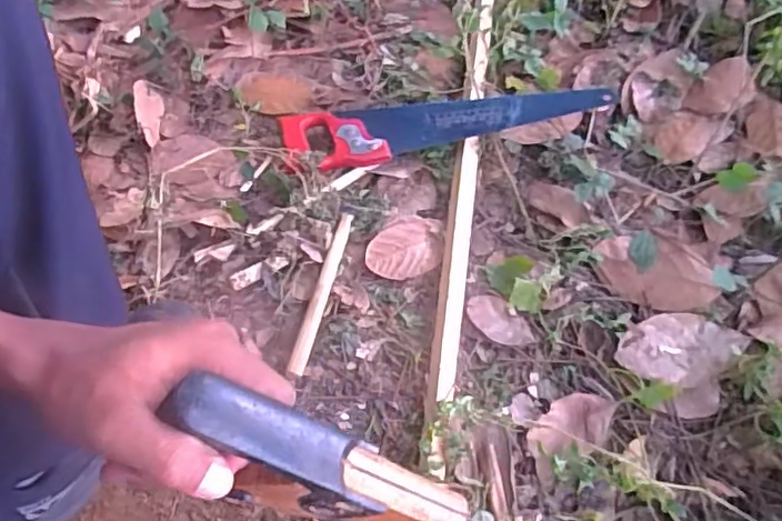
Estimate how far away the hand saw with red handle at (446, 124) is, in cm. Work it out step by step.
Edge pixels: (280, 133), (615, 103)
Actual size ~ 42.5 cm
Apparent size = sqrt((615 - 280)**2 + (133 - 103)**2) = 336 px
Focal length ~ 640 px
Distance from the camera = focal length * actual size / apparent size = 640 * 42.5 / 336 = 81.0 cm
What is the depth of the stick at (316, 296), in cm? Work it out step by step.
Edge pixels: (348, 212), (293, 377)
Actual size ~ 19.6 cm
Apparent size = sqrt((348 - 293)**2 + (377 - 212)**2) = 174 px
Distance from the camera = focal length * actual size / apparent size = 640 * 19.6 / 174 = 72.1 cm
